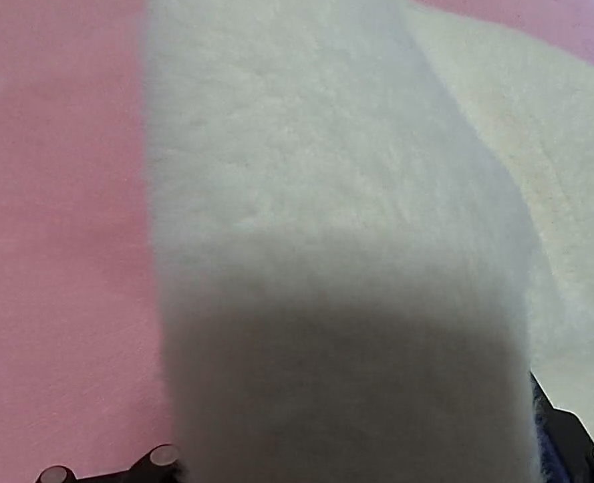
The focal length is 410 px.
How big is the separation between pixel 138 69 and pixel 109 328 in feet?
0.59

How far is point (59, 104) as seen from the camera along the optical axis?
25.6cm

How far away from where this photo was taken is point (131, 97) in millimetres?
257

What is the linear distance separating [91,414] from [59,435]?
0.03 meters

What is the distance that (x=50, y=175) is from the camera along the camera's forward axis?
0.24m

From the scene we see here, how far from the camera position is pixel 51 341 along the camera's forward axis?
206mm

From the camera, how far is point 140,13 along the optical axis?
292 millimetres

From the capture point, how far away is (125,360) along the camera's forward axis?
0.21m

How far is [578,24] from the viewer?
317 mm

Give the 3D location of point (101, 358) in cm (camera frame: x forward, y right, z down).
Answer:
(20.6, -11.3, 6.2)

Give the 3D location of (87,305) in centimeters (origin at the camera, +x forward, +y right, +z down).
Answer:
(21.4, -12.4, 3.4)

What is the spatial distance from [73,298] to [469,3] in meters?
0.39

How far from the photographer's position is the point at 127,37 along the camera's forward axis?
28.2 cm

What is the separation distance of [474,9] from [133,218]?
327 mm

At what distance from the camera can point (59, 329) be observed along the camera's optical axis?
20.9 centimetres

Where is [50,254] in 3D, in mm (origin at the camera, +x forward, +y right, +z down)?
(222, -155, 5)
